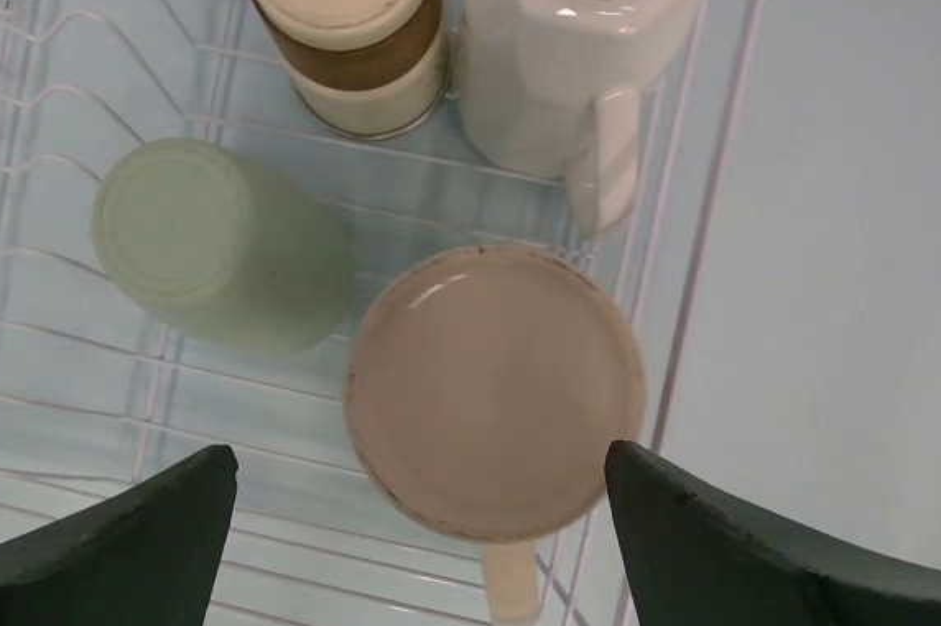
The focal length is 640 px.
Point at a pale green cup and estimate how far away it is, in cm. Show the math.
Pixel: (211, 240)
Endpoints: (179, 329), (266, 167)
Size in pixels = sqrt((266 - 179)**2 + (329 - 167)**2) = 184 px
Real size ~ 6.1 cm
Depth = focal length * real size / size in pixels = 640 * 6.1 / 184 = 21.2 cm
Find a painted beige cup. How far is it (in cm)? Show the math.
Pixel: (495, 375)
Endpoints: (421, 521), (563, 261)
Size in pixels = sqrt((563 - 421)**2 + (521 - 261)**2) = 296 px
Real size ~ 7.4 cm
Depth = focal length * real size / size in pixels = 640 * 7.4 / 296 = 16.0 cm
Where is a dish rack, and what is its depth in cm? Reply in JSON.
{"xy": [46, 396], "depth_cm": 33.3}
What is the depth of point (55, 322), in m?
0.33
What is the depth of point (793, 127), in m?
0.30
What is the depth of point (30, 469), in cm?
33.5
